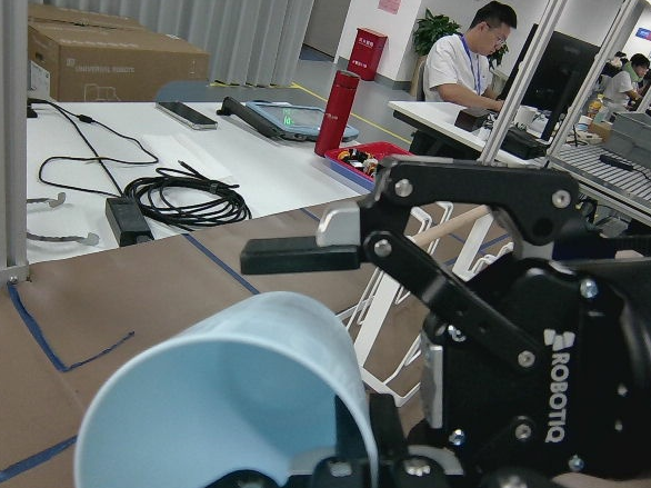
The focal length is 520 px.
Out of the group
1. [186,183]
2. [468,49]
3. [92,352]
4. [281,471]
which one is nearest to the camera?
[281,471]

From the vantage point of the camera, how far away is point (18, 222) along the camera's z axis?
1.684ft

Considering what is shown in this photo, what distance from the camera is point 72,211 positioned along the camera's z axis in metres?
0.84

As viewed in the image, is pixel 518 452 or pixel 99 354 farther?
pixel 99 354

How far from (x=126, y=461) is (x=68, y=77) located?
290.5 centimetres

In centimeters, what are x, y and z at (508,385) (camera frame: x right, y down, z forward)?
(5.9, 4.5, 16.5)

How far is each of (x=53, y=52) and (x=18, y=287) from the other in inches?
96.95

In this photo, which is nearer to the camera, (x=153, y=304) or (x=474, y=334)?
(x=474, y=334)

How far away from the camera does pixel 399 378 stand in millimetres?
591

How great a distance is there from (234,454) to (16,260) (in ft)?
1.49

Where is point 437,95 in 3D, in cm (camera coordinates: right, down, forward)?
(56.3, -75.2, 258.7)

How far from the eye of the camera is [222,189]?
101.7cm

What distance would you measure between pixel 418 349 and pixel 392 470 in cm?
54.5

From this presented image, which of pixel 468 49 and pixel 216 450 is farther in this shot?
pixel 468 49

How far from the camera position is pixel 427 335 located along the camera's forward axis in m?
0.17

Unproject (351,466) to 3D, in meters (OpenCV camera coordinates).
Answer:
(0.006, 0.049, 0.113)

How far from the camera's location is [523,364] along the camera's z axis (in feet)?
0.53

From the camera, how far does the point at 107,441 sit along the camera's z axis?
0.15 m

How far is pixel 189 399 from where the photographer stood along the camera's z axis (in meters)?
0.18

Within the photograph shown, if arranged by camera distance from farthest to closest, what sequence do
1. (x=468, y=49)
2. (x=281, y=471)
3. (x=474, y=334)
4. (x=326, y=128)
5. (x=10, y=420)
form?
(x=468, y=49)
(x=326, y=128)
(x=10, y=420)
(x=281, y=471)
(x=474, y=334)

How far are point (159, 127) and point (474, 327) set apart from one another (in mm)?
1206

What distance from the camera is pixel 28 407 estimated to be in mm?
433

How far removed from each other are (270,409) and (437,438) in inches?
2.58
